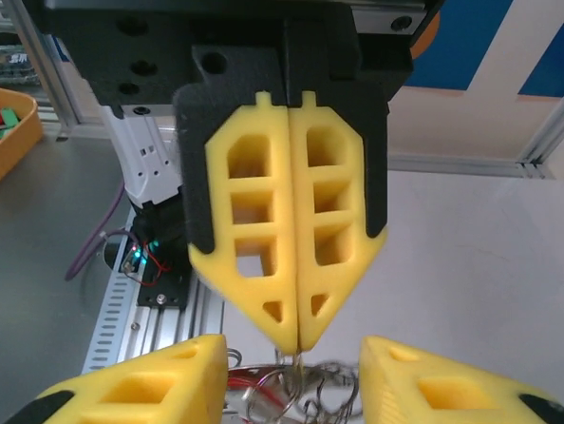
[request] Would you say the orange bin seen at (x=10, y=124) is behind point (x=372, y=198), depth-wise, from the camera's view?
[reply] Yes.
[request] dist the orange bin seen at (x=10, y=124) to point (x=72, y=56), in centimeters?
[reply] Around 78.7 cm.
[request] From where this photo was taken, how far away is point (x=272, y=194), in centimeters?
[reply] Around 8.8 cm.
